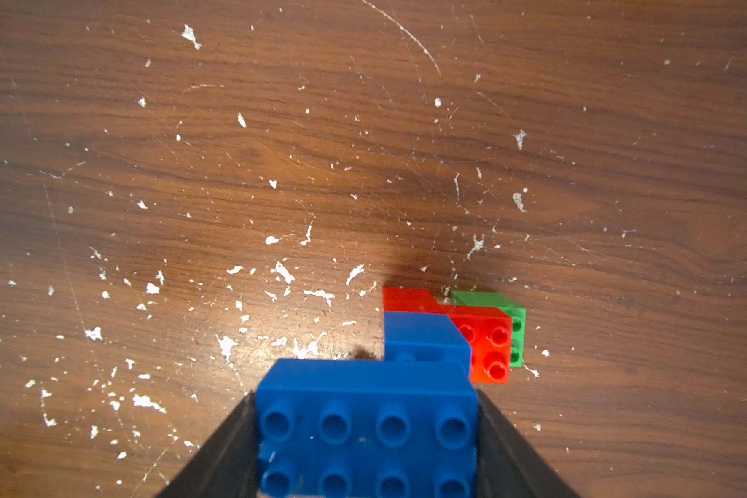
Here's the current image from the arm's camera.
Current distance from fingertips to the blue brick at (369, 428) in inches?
0.7 in.
